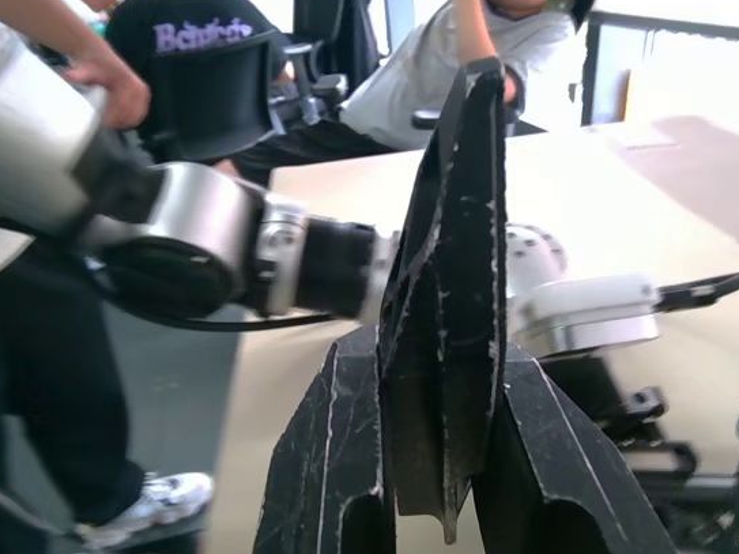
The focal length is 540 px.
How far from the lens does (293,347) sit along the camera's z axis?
361 millimetres

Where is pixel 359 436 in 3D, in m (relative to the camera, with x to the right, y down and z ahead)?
(-0.001, 0.018, 0.062)

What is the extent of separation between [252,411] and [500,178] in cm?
27.5

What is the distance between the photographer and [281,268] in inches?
11.11

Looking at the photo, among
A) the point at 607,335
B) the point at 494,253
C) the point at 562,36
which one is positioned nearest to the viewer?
the point at 494,253

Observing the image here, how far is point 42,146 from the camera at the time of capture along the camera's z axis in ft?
0.758

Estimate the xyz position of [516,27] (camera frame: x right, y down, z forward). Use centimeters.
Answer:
(35.7, -60.1, 127.9)

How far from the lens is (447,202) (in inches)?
2.44

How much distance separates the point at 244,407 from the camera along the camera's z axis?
0.313 meters

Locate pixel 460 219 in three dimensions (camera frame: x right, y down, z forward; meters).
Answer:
(0.011, -0.007, 0.062)

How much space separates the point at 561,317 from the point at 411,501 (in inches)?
5.27

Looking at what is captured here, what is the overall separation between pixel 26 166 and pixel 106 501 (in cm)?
94.8

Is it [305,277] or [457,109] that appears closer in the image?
[457,109]

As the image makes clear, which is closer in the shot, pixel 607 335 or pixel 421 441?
pixel 421 441

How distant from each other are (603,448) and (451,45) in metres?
1.345

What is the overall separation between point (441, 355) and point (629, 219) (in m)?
0.468

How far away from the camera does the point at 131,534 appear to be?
1035 millimetres

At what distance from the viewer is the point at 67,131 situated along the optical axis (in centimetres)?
24.0

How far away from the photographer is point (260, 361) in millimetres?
351

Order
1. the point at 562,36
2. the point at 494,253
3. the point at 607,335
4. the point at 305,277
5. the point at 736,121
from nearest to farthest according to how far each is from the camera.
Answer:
the point at 494,253 < the point at 607,335 < the point at 305,277 < the point at 736,121 < the point at 562,36

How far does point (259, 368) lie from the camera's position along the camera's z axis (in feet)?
1.131

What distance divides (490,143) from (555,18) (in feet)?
4.704

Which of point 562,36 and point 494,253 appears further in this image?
point 562,36
